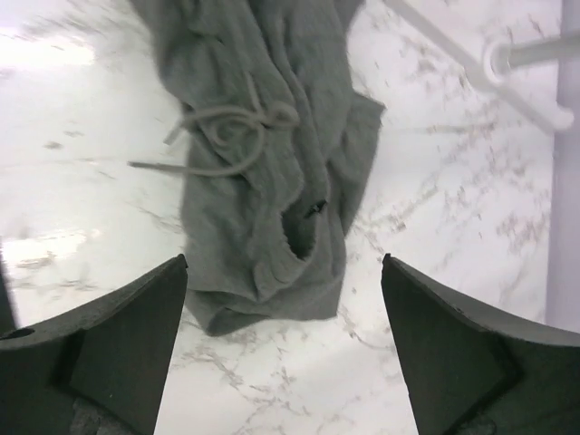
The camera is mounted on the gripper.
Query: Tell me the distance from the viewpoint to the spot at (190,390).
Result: approximately 33.6 cm
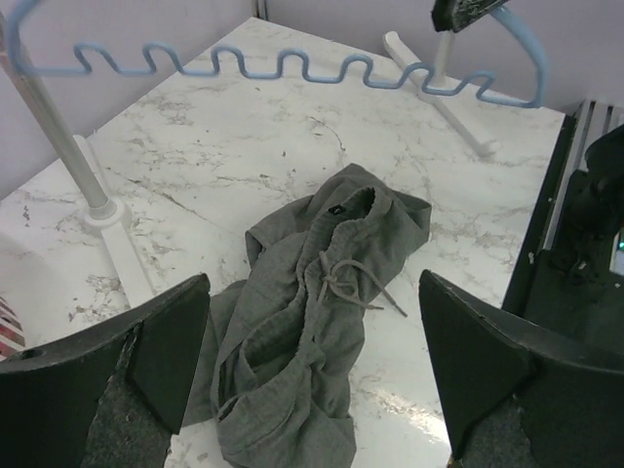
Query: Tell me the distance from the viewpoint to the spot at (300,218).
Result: approximately 51.2 cm
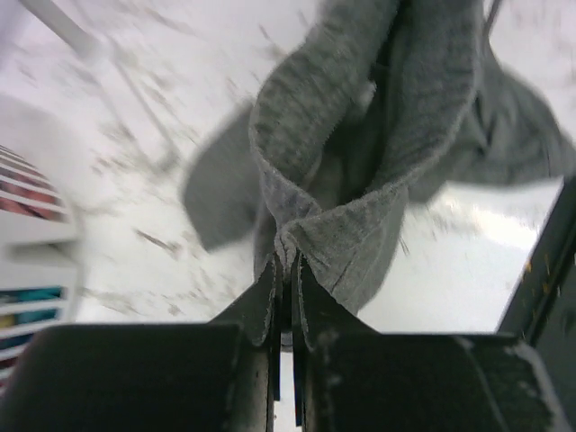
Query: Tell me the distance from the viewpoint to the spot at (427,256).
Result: approximately 32.2 cm
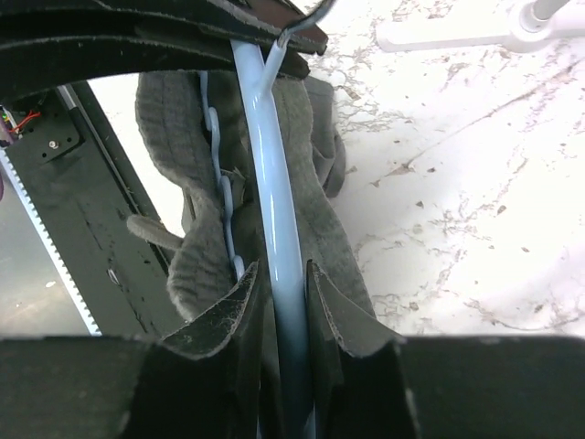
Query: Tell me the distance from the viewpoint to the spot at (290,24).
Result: approximately 14.6 cm
